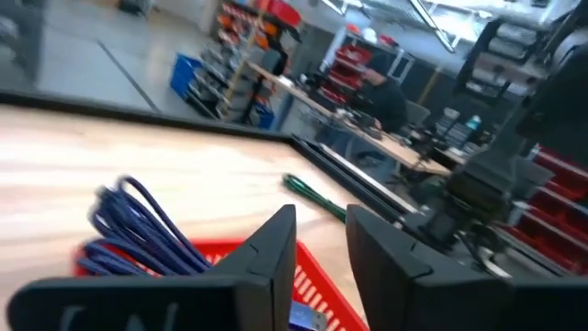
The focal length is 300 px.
<question>up/down in my cam frame to face the red basket at column 317, row 293</question>
<answer>Down</answer>
<question>the depth at the red basket at column 317, row 293?</question>
<answer>21.8 centimeters</answer>
